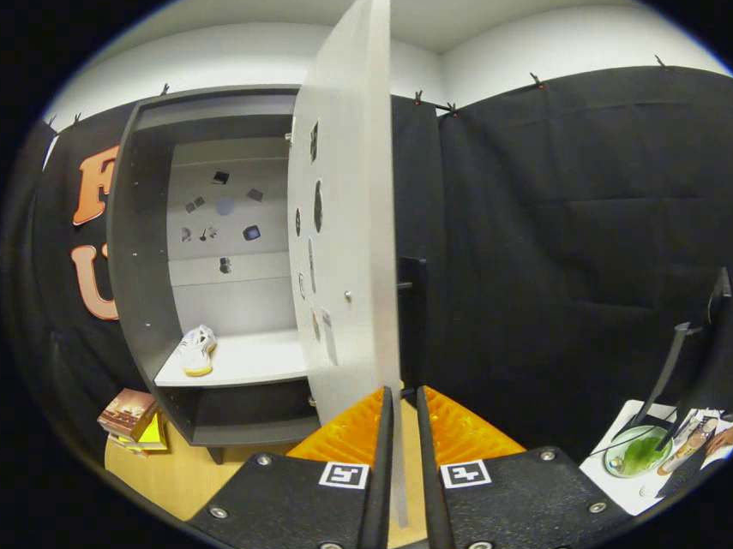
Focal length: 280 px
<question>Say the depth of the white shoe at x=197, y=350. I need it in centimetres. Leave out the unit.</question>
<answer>45.6</answer>
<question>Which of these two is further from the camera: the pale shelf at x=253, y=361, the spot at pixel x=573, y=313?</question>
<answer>spot at pixel x=573, y=313</answer>
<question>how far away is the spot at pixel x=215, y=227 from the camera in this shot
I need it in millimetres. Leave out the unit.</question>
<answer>685</answer>
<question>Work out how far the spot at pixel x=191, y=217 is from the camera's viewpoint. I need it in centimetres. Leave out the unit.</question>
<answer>65.7</answer>
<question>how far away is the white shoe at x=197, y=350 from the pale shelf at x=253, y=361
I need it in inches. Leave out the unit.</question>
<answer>5.1</answer>
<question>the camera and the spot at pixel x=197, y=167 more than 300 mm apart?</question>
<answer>yes</answer>
